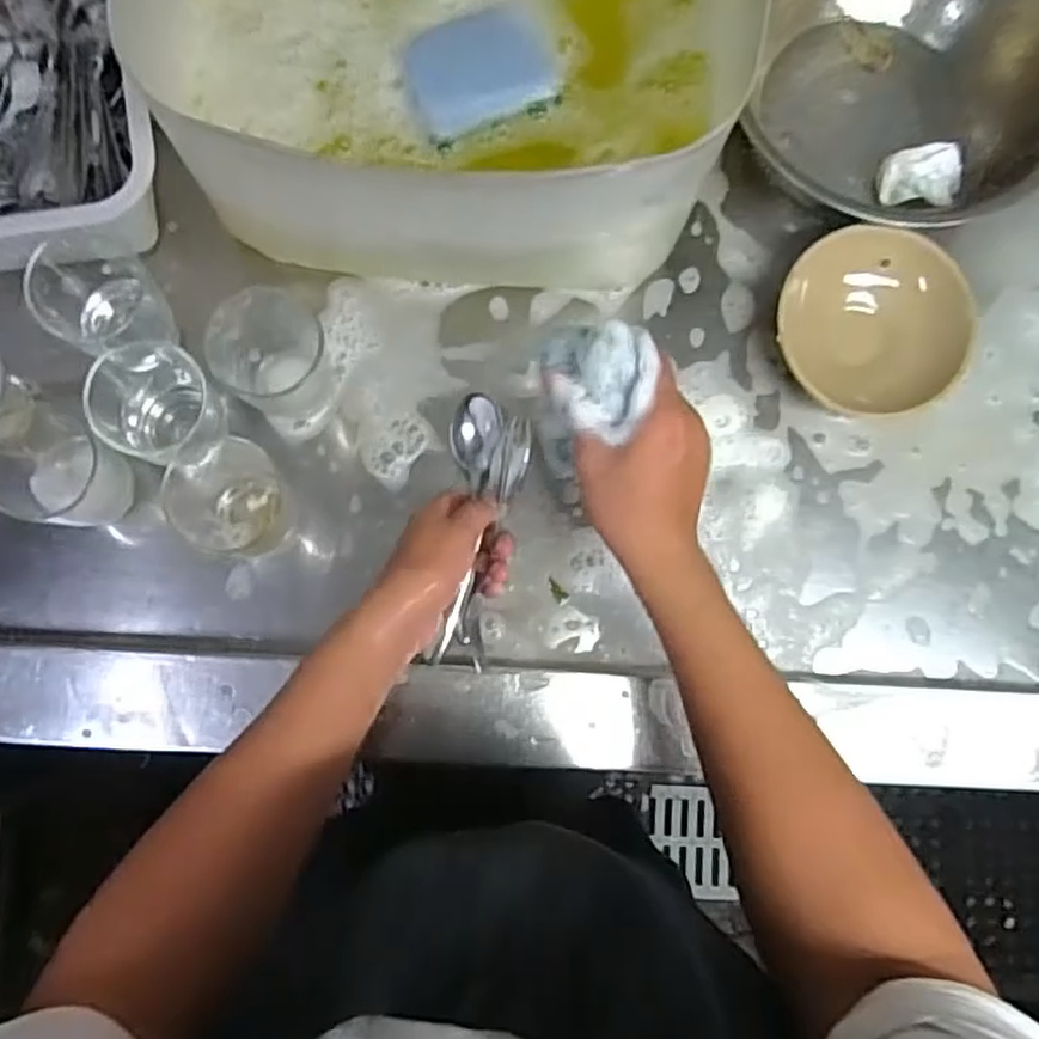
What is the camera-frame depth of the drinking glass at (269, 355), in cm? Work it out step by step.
Opposite edges: (288, 288), (288, 441)
Physical span across the view ~ 11.0 cm
Apparent span = 441 - 288 = 153 px
Focal length ~ 800 px
Distance from the camera = focal length * physical span / apparent span = 800 * 11.0 / 153 = 57.5 cm
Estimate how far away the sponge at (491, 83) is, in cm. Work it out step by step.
Opposite edges: (406, 99), (553, 40)
Physical span across the view ~ 10.6 cm
Apparent span = sqrt((553 - 406)**2 + (99 - 40)**2) = 158 px
Distance from the camera = focal length * physical span / apparent span = 800 * 10.6 / 158 = 53.7 cm
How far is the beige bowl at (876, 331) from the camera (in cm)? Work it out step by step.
Opposite edges: (775, 320), (976, 320)
Physical span across the view ~ 15.0 cm
Apparent span = 976 - 775 = 201 px
Distance from the camera = focal length * physical span / apparent span = 800 * 15.0 / 201 = 59.7 cm
